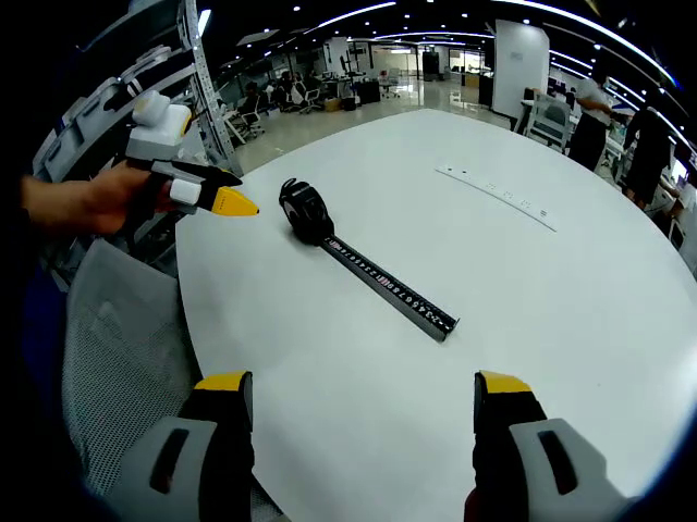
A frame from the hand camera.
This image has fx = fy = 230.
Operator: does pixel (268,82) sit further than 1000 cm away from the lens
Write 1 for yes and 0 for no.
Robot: 0
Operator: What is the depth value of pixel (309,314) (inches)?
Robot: About 10.9 in.
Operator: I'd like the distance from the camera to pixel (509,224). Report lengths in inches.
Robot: About 13.1 in.
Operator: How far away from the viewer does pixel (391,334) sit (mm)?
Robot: About 248 mm.
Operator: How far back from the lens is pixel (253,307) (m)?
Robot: About 0.293 m.
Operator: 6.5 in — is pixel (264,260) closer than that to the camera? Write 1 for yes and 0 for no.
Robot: 0
